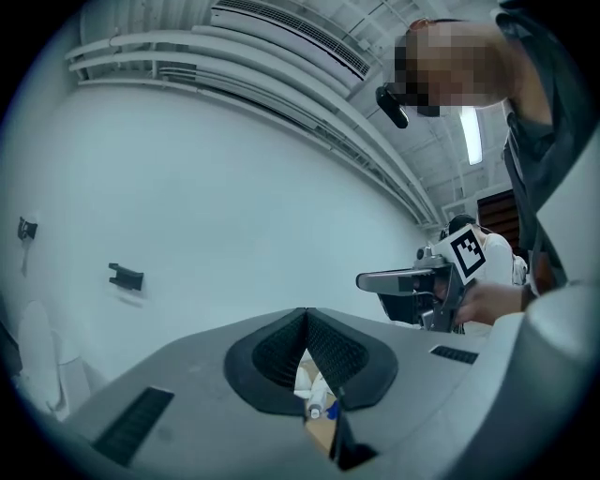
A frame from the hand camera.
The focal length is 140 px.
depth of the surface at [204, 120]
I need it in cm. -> 74.2 centimetres.
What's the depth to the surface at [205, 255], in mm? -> 658 millimetres.
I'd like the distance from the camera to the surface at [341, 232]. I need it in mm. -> 1214 millimetres.
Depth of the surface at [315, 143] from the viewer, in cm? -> 128.6 centimetres.
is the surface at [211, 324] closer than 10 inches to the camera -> No.
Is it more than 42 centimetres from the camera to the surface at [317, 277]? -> Yes.
